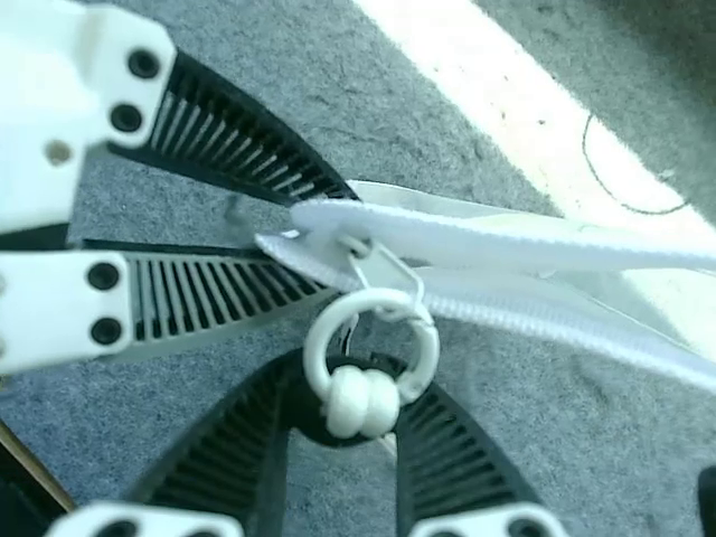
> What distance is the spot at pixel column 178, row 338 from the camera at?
10.8cm
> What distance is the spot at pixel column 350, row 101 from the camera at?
31.5cm
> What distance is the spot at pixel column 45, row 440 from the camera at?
24.4cm
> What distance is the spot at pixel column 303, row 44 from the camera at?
31.8cm
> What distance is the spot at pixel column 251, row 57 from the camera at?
31.0cm
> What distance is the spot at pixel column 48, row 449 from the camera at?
24.3cm
